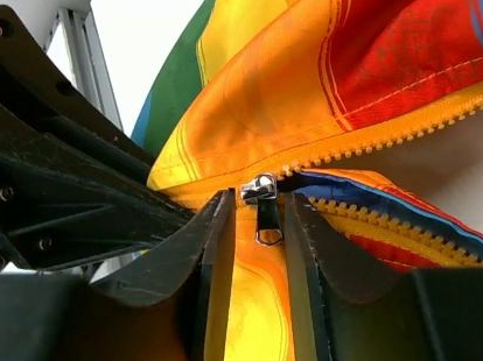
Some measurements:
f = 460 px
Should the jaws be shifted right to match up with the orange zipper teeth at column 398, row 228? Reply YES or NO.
YES

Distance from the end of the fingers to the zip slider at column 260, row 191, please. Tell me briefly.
The separation between the fingertips and the zip slider at column 260, row 191 measures 0.6 centimetres.

